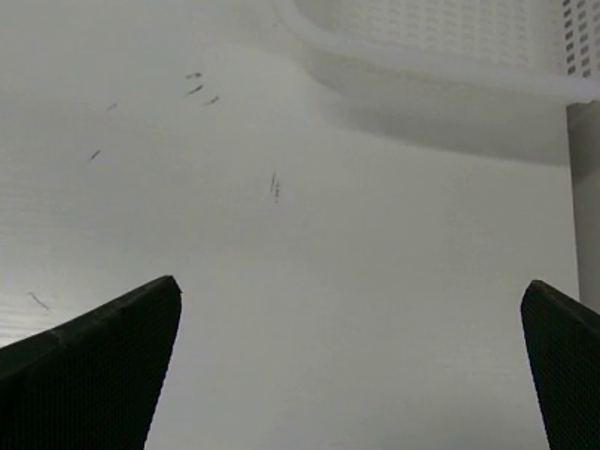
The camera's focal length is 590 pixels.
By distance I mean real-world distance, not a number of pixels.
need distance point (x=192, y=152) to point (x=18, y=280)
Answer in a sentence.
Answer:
A straight line from point (x=192, y=152) to point (x=18, y=280) would be 130 mm long.
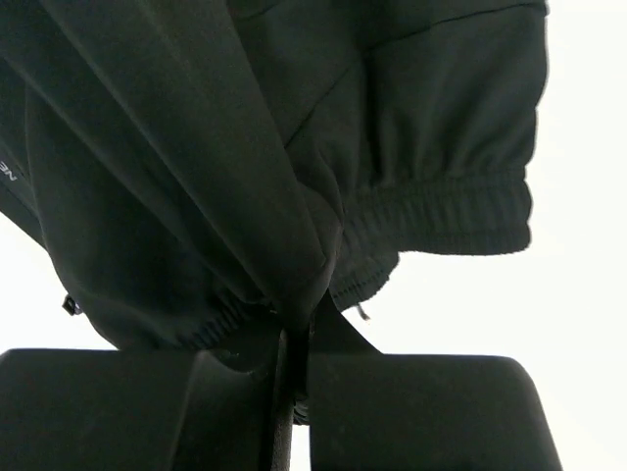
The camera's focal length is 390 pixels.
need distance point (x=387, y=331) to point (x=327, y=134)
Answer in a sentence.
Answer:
A straight line from point (x=387, y=331) to point (x=327, y=134) would be 157 mm long.
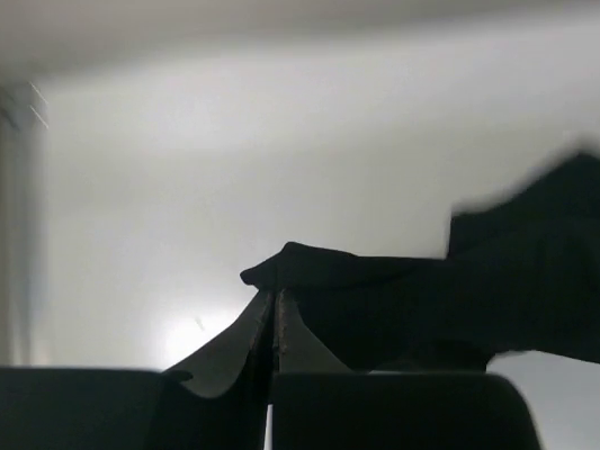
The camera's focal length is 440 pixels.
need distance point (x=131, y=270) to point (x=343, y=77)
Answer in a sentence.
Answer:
A straight line from point (x=131, y=270) to point (x=343, y=77) would be 281 mm long.
